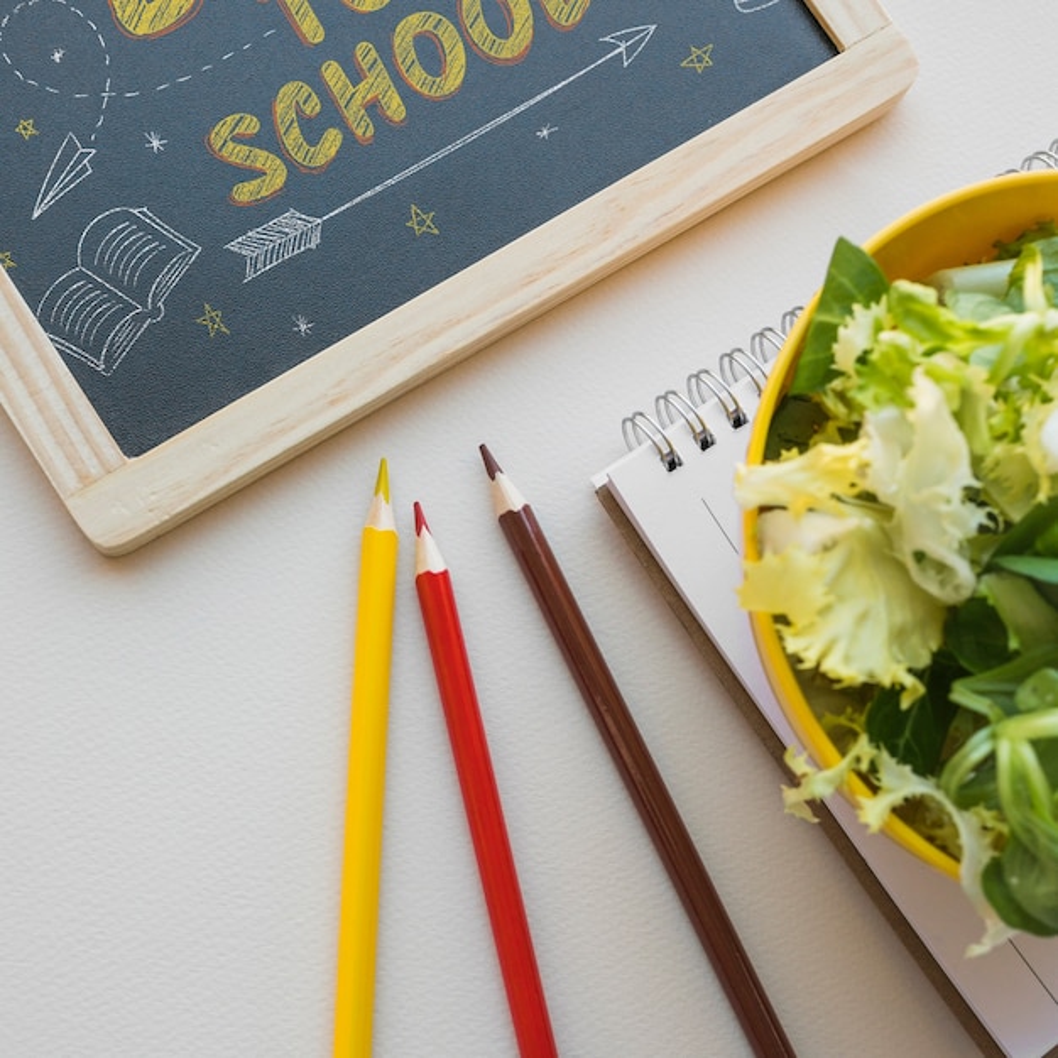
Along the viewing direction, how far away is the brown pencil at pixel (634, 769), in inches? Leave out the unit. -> 13.1
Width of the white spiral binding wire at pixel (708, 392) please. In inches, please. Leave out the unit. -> 0.5
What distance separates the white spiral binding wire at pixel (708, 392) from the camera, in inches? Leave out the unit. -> 13.7
